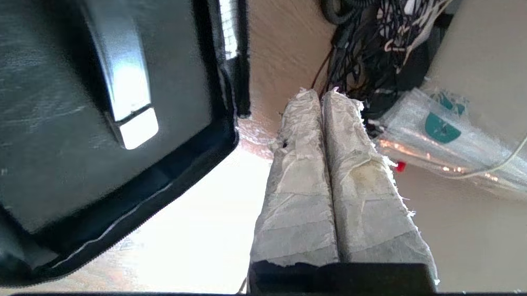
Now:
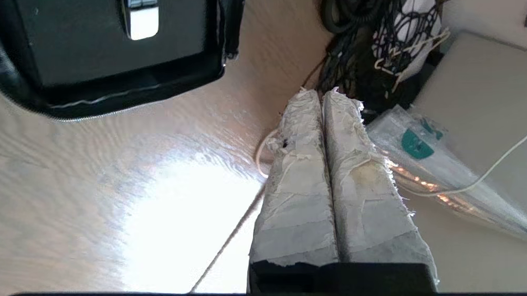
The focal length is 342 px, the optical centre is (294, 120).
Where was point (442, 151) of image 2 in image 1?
[468, 129]
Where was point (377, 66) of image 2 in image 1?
[387, 48]
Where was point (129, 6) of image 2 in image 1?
[117, 120]
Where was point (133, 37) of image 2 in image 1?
[128, 147]
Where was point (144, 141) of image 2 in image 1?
hidden
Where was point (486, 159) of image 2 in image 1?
[514, 127]
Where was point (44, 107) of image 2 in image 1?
[44, 270]
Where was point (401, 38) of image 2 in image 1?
[408, 11]
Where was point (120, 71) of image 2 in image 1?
[123, 182]
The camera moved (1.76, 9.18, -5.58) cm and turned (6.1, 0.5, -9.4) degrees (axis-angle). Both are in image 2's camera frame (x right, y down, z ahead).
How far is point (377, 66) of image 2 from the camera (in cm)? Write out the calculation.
Same point in image 1: (387, 48)
Lens distortion: small
Corrected for the turn = (387, 48) rotated by (-6.1, -0.5, 9.4) degrees = (390, 101)
Shift in y = 101 - 66 = 35 px
Pixels from centre = 101 - 120 = -19 px
Depth = (focal length * move down - pixels from centre * move ahead) / shift = (342 * 9.18 - (-19) * (-5.58)) / 35 = (3139.56 - 106.02) / 35 = 3033.54 / 35 = 86.7 cm
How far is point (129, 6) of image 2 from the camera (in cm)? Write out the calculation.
Same point in image 1: (117, 120)
Lens distortion: small
Corrected for the turn = (117, 120) rotated by (-6.1, -0.5, 9.4) degrees = (112, 127)
Shift in y = 127 - 6 = 121 px
Pixels from centre = 127 - 120 = 7 px
Depth = (focal length * move down - pixels from centre * move ahead) / shift = (342 * 9.18 - 7 * (-5.58)) / 121 = (3139.56 - (-39.06)) / 121 = 3178.62 / 121 = 26.3 cm
